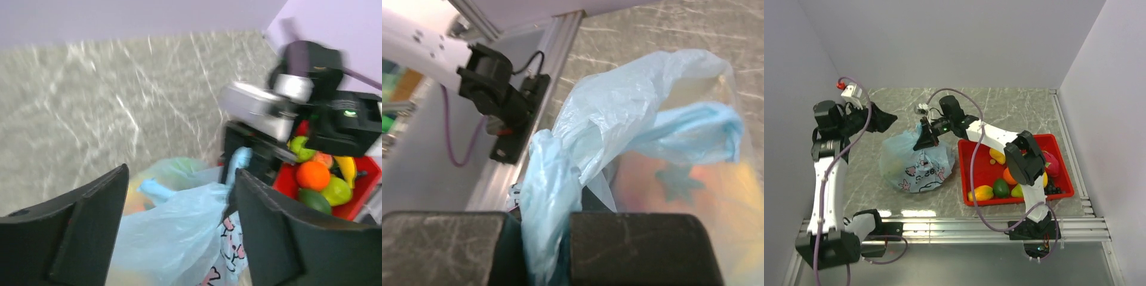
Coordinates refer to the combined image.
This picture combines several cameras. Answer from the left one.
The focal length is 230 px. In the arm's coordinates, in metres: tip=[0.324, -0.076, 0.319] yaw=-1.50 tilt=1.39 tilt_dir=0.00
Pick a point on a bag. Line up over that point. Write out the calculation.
Bag: pixel (179, 233)
Spot straight below the gripper: (137, 214)
Gap right in the picture ≈ 0.045 m
Gap up in the picture ≈ -0.019 m
Picture right, in the arm's axes = (cos(yaw), sin(yaw)) = (cos(-1.50), sin(-1.50)) = (0.071, -0.997)
Picture up, in the arm's axes = (-sin(yaw), cos(yaw)) = (0.997, 0.071)
Move = gap right × picture right + gap up × picture up = 0.045 × (0.071, -0.997) + (-0.019) × (0.997, 0.071) = (-0.016, -0.046) m
New position = tip + move = (0.324, -0.076) + (-0.016, -0.046) = (0.308, -0.122) m
Distance to move = √((-0.016)² + (-0.046)²) = 0.049 m
Lined up to begin with (within 0.02 m)? 0.049 ≥ 0.02, so no
